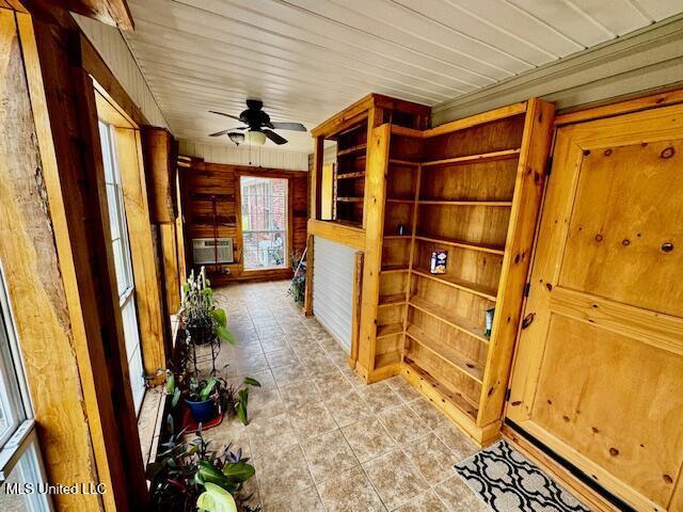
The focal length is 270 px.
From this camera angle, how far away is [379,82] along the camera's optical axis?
6.72 feet

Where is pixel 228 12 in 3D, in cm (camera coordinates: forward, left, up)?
(130, 54, 117)

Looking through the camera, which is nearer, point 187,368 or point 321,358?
point 187,368

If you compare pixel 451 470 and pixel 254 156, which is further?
pixel 254 156

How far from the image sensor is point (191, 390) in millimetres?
2115

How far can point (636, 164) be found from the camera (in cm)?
137

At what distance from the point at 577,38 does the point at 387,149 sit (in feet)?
3.90

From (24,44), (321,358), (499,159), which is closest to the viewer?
(24,44)

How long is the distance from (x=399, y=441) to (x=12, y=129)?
97.7 inches

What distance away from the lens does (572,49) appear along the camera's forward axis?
1510 mm

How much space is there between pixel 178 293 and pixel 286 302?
1.73 meters

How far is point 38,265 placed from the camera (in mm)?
800

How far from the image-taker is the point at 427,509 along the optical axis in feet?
5.04

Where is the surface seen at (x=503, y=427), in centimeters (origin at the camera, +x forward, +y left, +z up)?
(203, -121, -128)

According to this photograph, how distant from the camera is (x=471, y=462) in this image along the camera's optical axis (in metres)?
1.82

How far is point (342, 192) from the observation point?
11.1 ft

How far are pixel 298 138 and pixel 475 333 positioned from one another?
369cm

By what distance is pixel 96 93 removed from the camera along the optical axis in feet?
4.32

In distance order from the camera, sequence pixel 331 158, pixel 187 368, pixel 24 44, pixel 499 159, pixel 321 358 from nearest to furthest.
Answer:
1. pixel 24 44
2. pixel 499 159
3. pixel 187 368
4. pixel 321 358
5. pixel 331 158

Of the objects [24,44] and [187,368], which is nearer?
[24,44]

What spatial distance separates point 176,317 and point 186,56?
2536 mm

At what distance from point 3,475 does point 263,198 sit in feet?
17.5

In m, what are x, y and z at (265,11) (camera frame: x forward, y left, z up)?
(1.29, 0.36, 1.16)
